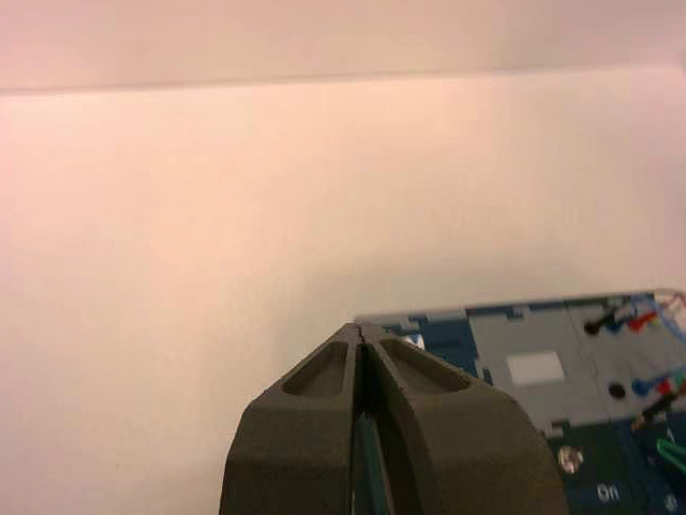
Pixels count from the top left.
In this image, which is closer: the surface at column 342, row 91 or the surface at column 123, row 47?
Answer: the surface at column 123, row 47
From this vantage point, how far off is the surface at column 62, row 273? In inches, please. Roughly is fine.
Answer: 18 inches
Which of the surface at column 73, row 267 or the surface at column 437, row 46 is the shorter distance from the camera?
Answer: the surface at column 73, row 267
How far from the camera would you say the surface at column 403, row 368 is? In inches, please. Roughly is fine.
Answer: 4 inches
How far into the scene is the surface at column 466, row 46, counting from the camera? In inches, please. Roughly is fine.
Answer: 25 inches
